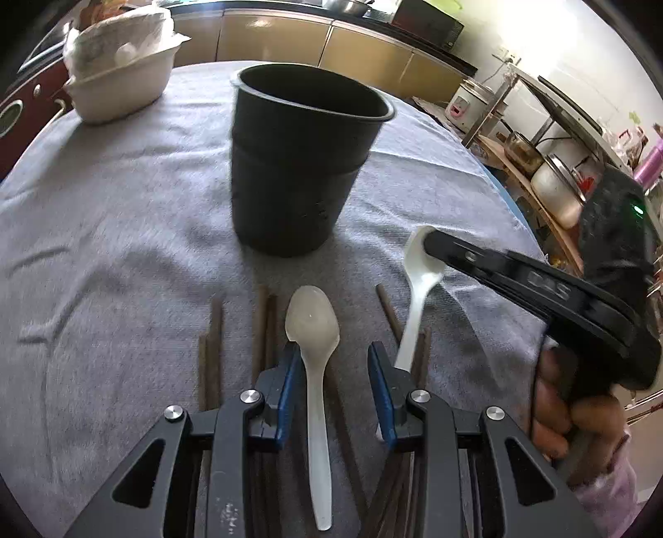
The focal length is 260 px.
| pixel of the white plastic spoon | (313, 352) |
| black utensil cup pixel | (303, 162) |
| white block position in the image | Not visible. |
